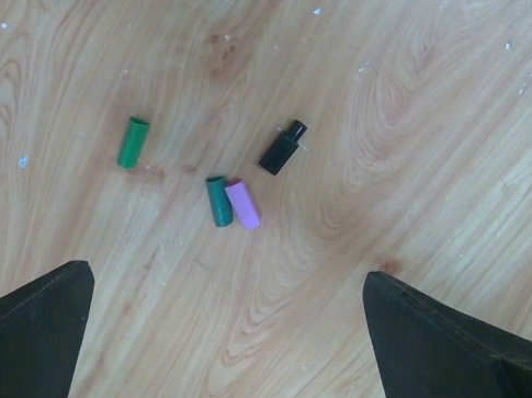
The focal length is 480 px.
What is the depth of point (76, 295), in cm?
13.5
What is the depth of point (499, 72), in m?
0.26
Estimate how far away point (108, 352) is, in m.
0.35
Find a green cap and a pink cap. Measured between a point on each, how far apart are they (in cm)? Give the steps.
Green cap: pixel (135, 134), depth ≈ 28.3 cm
Pink cap: pixel (242, 204), depth ≈ 28.9 cm
Offset across the image ≈ 7.7 cm
Depth offset = 28.9 - 28.3 = 0.6 cm
Straight-line distance = sqrt(offset across the image^2 + depth offset^2) = sqrt(7.7^2 + 0.6^2) = 7.7 cm
